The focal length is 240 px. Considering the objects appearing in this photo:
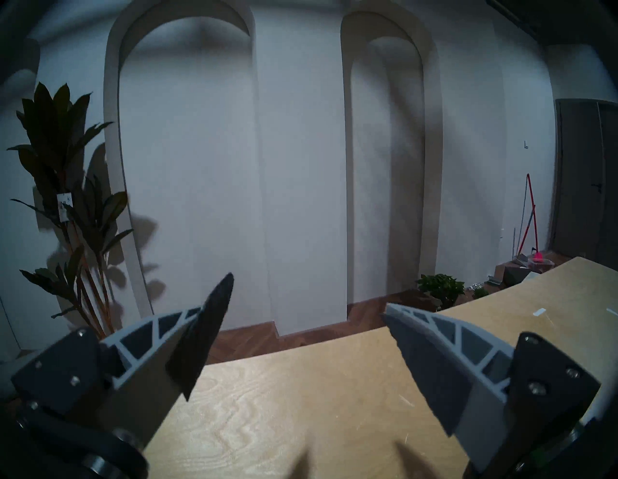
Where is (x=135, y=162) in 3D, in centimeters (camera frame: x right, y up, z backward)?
(-97.3, 44.4, -122.1)

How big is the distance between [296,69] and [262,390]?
56.97 inches

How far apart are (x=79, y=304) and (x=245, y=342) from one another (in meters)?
0.955

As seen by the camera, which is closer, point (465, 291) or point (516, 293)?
point (516, 293)

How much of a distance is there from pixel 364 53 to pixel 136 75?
1.454 metres

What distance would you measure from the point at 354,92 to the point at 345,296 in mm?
1394

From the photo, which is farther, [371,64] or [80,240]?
[371,64]

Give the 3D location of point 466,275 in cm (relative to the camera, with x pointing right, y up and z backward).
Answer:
(143.5, -31.5, -196.7)

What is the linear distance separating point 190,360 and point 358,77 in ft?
6.107

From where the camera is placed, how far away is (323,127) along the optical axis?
1.316m

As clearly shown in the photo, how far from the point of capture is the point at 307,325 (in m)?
1.586

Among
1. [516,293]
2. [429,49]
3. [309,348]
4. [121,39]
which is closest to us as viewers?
[309,348]

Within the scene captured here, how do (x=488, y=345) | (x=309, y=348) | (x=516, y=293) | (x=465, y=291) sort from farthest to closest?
(x=465, y=291)
(x=516, y=293)
(x=309, y=348)
(x=488, y=345)

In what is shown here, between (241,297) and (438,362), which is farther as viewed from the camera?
(241,297)

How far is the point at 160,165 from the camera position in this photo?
4.160 feet

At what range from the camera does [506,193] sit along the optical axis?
2200mm

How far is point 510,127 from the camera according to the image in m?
2.052

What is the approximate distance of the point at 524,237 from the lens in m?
2.399

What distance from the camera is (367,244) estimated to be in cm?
179.6

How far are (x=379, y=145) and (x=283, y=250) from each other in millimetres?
1025

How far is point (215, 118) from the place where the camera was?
1.301m

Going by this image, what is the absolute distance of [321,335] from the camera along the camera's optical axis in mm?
1522

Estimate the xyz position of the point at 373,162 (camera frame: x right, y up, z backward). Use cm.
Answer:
(48.6, 55.8, -166.0)
